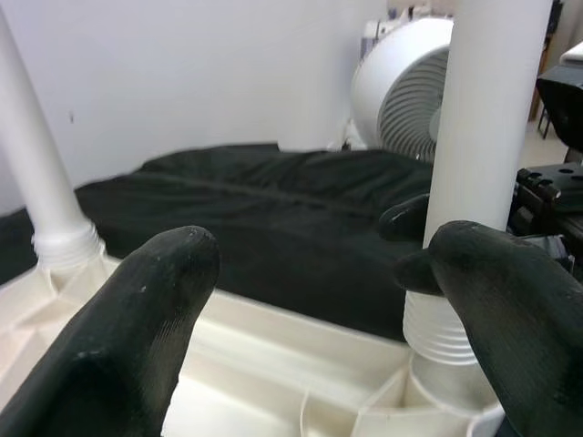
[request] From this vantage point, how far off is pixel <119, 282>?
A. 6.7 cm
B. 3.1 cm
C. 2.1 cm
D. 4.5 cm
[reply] A
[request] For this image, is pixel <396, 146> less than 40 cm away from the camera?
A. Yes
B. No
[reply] B
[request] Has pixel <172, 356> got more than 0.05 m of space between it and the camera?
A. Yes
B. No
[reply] A
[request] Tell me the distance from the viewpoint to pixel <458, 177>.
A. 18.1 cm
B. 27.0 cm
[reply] A
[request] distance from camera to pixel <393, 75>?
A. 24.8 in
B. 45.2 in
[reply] A
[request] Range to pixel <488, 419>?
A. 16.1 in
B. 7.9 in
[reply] B
